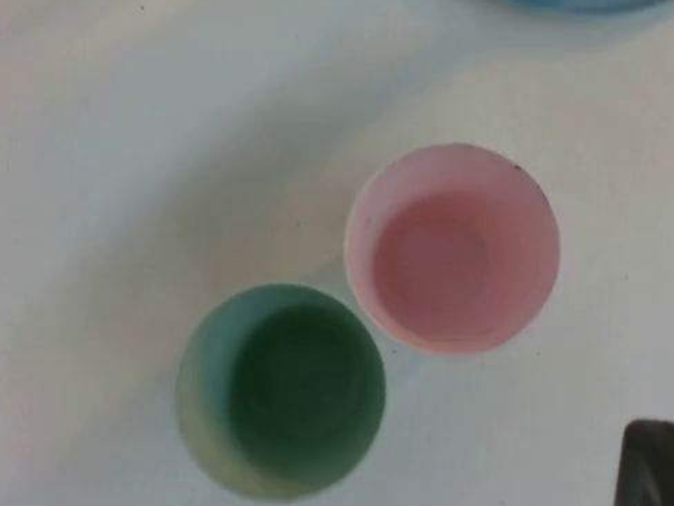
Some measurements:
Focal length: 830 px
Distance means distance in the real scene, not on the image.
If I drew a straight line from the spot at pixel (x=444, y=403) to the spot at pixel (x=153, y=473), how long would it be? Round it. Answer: Approx. 14 centimeters.
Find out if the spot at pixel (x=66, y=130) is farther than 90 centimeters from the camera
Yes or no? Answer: No.
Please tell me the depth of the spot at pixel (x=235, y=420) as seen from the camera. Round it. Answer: Approx. 34 centimeters.
